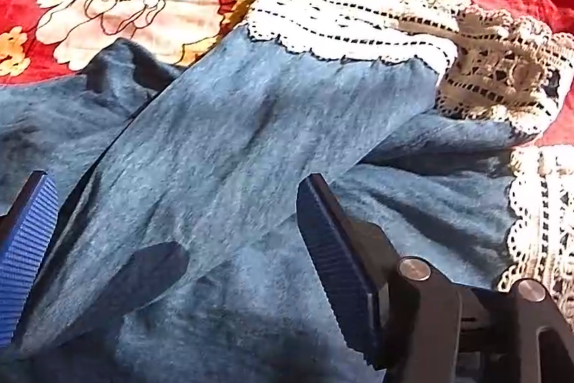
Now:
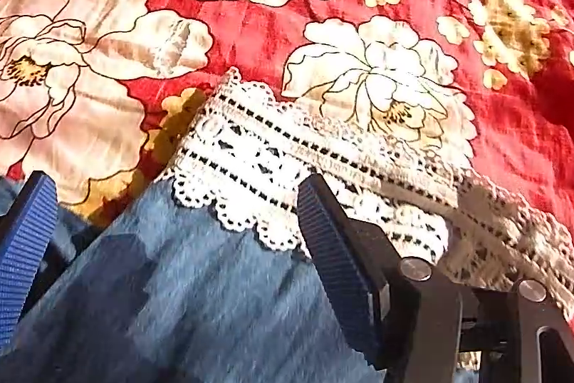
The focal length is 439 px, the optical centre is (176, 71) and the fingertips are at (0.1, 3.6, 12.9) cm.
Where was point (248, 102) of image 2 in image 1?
out of view
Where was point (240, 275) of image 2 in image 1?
[305, 71]
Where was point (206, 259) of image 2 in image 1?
[278, 67]
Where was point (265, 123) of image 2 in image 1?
out of view
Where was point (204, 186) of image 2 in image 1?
[270, 27]
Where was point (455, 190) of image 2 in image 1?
[454, 19]
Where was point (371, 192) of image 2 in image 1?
[392, 29]
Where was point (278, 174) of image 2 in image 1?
[321, 19]
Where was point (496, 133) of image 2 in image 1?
[488, 3]
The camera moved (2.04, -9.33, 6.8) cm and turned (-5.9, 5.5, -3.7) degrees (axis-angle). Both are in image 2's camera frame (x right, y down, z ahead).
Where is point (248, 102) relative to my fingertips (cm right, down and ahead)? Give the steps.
Match in image 1: out of view, so can't triangulate
Depth ~ 19.7 cm
Right of the camera = (x - centre x) * depth / focal length = (248 - 176) * 19.7 / 439 = 3.2 cm
Down from the camera = (y - centre y) * depth / focal length = (102 - 71) * 19.7 / 439 = 1.4 cm
Offset = (right, down, depth) - fingertips = (3.2, 1.4, 19.7) - (0.1, 3.6, 12.9) = (3.1, -2.2, 6.8) cm
Between the fingers? no
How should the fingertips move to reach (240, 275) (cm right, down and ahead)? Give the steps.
Match in image 1: (305, 71)
Lens distortion: too large to triangulate
Depth ~ 15.1 cm
Right of the camera ~ 2.4 cm
Down from the camera ~ 7.7 cm
Offset = (right, down, depth) - fingertips = (2.4, 7.7, 15.1) - (0.1, 3.6, 12.9) = (2.3, 4.1, 2.2) cm
Between the fingers? no
